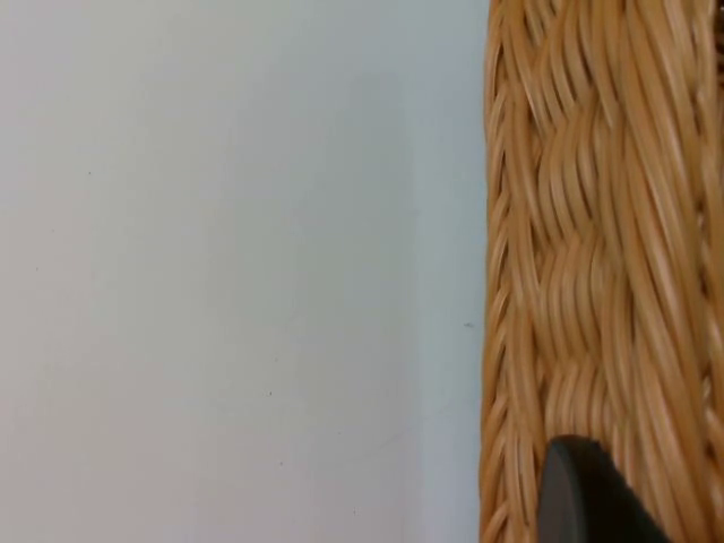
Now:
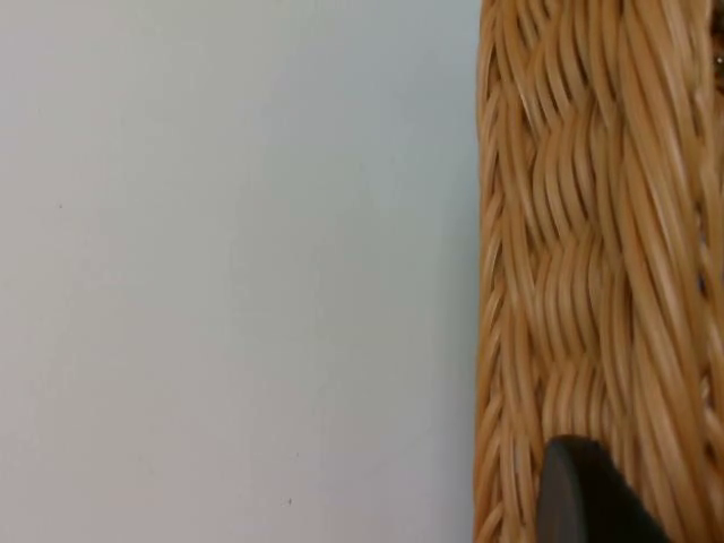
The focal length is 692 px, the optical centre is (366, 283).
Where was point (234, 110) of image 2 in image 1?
[216, 107]
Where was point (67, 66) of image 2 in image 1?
[87, 80]
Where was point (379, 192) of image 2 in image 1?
[336, 168]
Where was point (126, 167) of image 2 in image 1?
[134, 153]
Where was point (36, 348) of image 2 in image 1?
[74, 284]
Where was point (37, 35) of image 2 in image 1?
[65, 58]
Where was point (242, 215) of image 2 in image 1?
[224, 187]
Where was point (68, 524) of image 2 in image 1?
[101, 406]
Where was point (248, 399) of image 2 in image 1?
[233, 324]
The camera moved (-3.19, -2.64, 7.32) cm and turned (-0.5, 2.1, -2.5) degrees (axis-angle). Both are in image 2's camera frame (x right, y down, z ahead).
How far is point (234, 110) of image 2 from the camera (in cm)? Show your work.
Match in image 1: (216, 107)
Lens distortion: small
With the camera's turn undone = (216, 107) rotated by (0.5, -2.1, 2.5) degrees = (197, 92)
Parallax in x = 197 - 234 = -37 px
Pixels from centre = 197 - 366 = -169 px
Depth = (focal length * move right - pixels from centre * move ahead) / parallax = (692 * (-3.19) - (-169) * 7.32) / (-37) = (-2207.48 - (-1237.08)) / (-37) = -970.4 / (-37) = 26.2 cm
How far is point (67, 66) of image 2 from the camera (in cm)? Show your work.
Match in image 1: (87, 80)
Lens distortion: small
With the camera's turn undone = (87, 80) rotated by (0.5, -2.1, 2.5) degrees = (66, 57)
Parallax in y = 57 - 66 = -9 px, too small to triangulate
Estimated depth ≈ 22.7 cm
